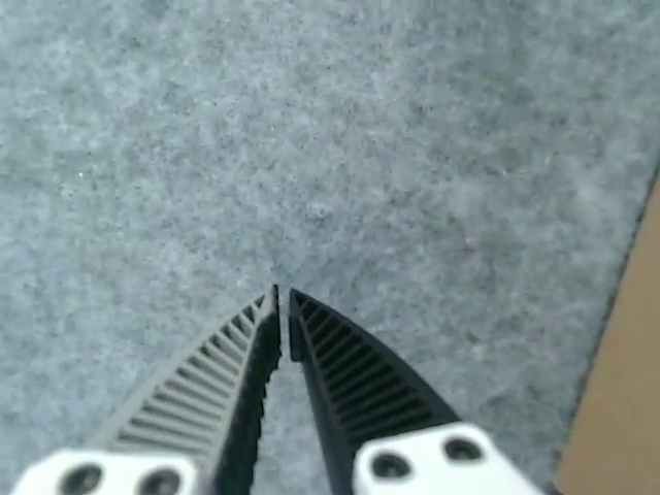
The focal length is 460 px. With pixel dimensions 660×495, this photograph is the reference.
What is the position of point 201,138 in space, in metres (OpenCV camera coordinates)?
(-0.035, -0.030, 0.127)

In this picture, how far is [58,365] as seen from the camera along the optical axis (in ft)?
0.420

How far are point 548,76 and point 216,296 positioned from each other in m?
0.115

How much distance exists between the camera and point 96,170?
4.93 inches

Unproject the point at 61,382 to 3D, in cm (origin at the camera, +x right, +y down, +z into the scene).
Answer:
(-7.4, 3.7, 12.8)

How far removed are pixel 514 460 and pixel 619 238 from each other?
0.074 metres

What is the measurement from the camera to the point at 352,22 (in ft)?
0.424

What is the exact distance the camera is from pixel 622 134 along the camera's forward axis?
0.456 feet

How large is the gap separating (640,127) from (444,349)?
8.9 cm

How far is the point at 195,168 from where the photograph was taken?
12.7cm

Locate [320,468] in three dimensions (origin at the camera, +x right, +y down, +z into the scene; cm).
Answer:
(-0.2, 6.4, 13.6)

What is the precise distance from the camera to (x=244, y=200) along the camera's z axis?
0.424 feet

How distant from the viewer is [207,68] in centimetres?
12.6

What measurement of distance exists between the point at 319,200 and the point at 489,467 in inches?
3.22

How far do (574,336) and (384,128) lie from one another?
85 mm

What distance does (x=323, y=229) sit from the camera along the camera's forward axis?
5.19 inches

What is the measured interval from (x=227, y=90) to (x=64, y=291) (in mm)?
70

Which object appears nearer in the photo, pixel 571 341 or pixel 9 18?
pixel 9 18

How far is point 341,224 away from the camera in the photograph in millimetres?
132

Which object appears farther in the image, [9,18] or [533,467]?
[533,467]
